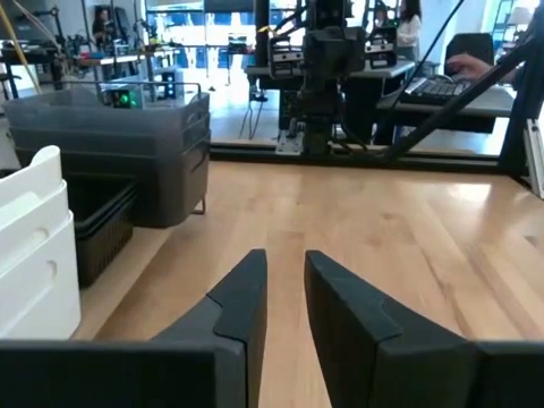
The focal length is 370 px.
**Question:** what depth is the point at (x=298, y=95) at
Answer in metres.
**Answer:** Roughly 0.70 metres.

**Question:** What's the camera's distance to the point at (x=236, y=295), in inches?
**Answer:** The point at (x=236, y=295) sits about 3 inches away.

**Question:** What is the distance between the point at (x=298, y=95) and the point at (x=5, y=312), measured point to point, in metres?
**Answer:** About 0.61 metres.

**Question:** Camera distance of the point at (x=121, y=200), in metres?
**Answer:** The point at (x=121, y=200) sits about 0.32 metres away.

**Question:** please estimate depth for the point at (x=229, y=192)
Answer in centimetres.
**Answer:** That's 61 centimetres.

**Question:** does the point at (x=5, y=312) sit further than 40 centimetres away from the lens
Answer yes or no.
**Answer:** no

